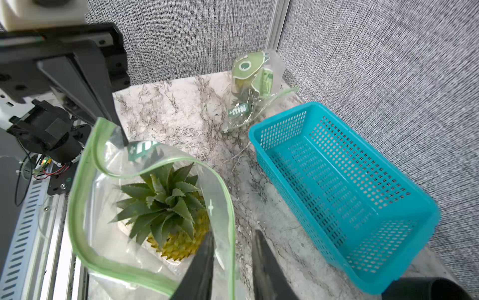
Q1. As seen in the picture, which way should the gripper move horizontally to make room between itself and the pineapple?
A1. Right

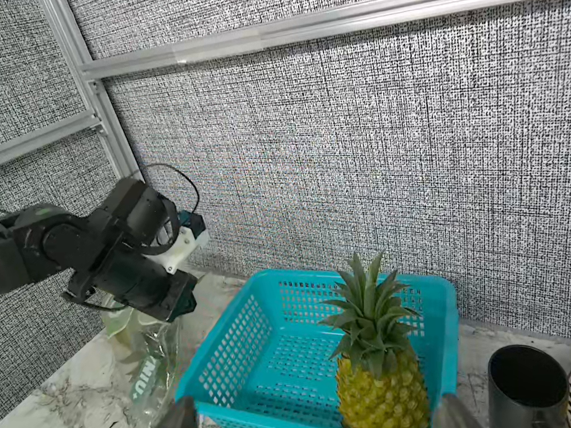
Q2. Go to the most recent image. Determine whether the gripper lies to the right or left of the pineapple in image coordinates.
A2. Left

